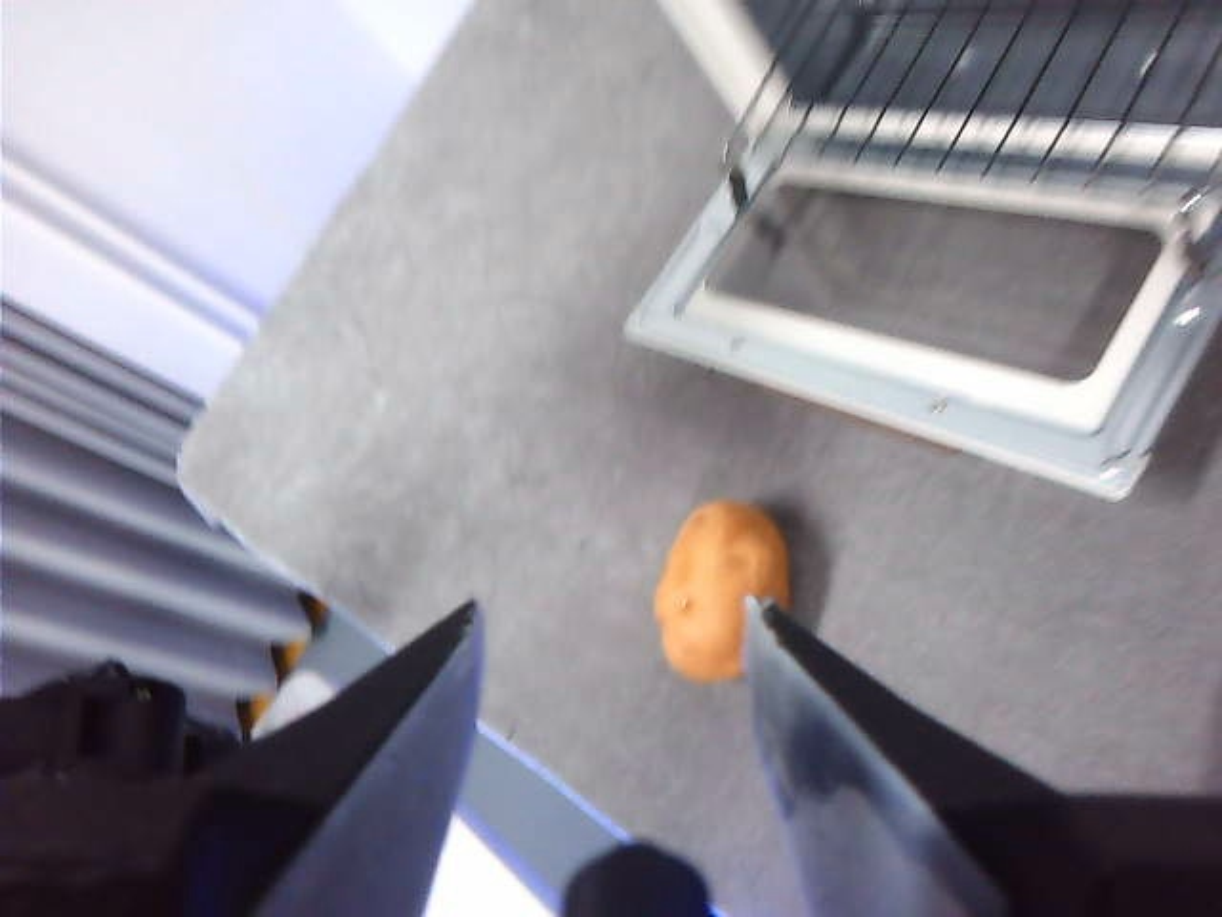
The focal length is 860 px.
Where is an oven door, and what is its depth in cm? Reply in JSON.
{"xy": [936, 308], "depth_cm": 47.2}
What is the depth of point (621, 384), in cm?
57.6
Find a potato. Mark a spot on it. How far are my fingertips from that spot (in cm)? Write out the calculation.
Where the fingertips would meet: pixel (625, 621), depth: about 13.4 cm
Potato: pixel (724, 591), depth: about 40.6 cm
Ahead = object depth - fingertip depth = 40.6 - 13.4 = 27.2 cm
Right of the fingertips: about 4.6 cm
Down from the fingertips: about 3.8 cm
Total distance = sqrt(ahead^2 + right^2 + down^2) = sqrt(27.2^2 + 4.6^2 + 3.8^2) = 27.8 cm
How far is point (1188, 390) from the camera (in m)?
0.387
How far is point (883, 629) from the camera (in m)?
0.412
